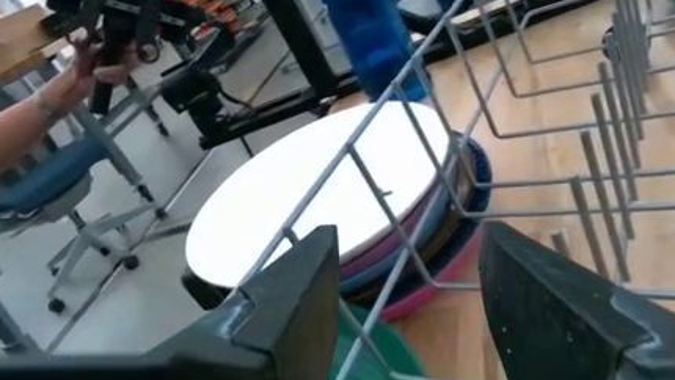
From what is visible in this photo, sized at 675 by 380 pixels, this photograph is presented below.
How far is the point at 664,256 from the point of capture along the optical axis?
0.309 m

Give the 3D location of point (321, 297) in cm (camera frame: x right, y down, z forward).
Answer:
(-0.3, 1.9, 9.2)

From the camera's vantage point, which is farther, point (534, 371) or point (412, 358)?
point (412, 358)

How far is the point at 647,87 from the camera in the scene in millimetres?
444

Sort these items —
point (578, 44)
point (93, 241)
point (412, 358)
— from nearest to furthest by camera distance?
point (412, 358)
point (578, 44)
point (93, 241)

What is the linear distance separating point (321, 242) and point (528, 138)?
1.396 feet

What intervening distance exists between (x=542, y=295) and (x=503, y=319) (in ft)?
0.058

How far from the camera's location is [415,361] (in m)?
0.302

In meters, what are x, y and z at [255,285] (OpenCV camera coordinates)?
(-0.013, 0.015, 0.080)

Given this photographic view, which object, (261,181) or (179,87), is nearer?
(261,181)

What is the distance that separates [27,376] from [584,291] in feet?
0.227

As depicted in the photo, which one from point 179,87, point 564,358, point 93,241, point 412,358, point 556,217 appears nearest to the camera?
point 564,358

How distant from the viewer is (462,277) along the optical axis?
37.4cm

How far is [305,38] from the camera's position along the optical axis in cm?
83.6

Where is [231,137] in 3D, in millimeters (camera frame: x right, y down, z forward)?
(-211, -106, 1031)

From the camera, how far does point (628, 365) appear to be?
57 mm

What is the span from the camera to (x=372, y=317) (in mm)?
284

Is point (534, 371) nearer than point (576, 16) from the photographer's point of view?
Yes

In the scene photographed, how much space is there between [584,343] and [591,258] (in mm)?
305

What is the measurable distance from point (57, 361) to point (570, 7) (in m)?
0.742

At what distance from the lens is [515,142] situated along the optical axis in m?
0.483

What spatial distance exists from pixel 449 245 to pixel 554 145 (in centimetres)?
16.3

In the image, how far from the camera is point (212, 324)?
69 mm
